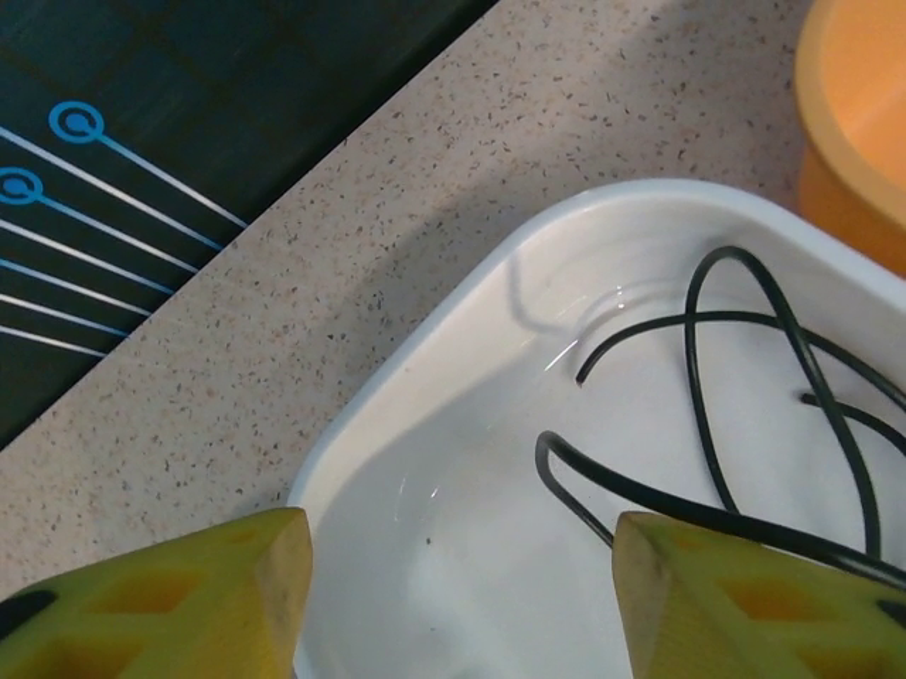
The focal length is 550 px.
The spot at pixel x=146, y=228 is 3.4 cm above the work surface.
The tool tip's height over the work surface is 10.3 cm.
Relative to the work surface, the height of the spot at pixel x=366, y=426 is 5.9 cm.
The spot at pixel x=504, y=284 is 5.8 cm above the work surface.
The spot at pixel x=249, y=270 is 0.0 cm above the work surface.
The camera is 19.4 cm above the work surface.
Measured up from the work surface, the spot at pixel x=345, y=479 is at 5.5 cm.
